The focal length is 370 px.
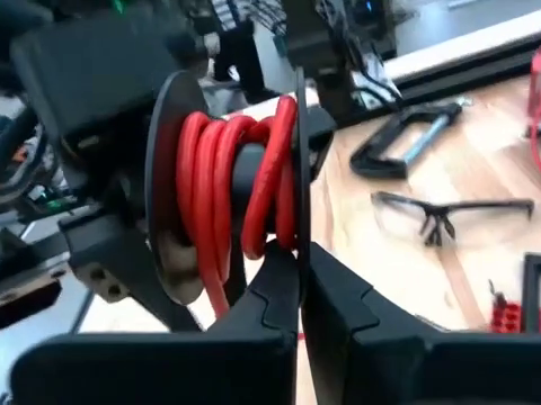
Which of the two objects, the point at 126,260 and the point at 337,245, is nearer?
the point at 126,260

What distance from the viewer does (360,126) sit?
544mm

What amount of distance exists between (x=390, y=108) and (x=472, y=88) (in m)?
0.112

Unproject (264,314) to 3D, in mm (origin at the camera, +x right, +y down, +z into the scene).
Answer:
(-1, 20, 64)

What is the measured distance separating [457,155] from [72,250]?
41.7cm

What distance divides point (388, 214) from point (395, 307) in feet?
1.135

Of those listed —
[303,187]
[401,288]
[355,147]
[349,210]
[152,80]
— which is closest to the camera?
[303,187]

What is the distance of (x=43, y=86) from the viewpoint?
0.124 meters

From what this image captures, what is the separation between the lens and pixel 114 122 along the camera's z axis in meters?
0.128

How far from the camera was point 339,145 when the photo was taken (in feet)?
1.726

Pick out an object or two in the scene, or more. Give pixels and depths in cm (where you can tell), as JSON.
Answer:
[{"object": "red cord", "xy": [260, 194]}, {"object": "black spool", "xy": [166, 208], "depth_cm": 10.4}]

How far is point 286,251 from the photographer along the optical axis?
0.316ft

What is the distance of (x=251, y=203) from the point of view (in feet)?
0.335

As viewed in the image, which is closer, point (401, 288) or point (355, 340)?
point (355, 340)

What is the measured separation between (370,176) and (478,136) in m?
0.135

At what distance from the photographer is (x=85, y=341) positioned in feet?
0.111

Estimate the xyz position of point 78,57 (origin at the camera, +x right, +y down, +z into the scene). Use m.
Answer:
(-0.068, -0.051, 0.127)

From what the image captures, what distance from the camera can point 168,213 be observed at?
0.344ft
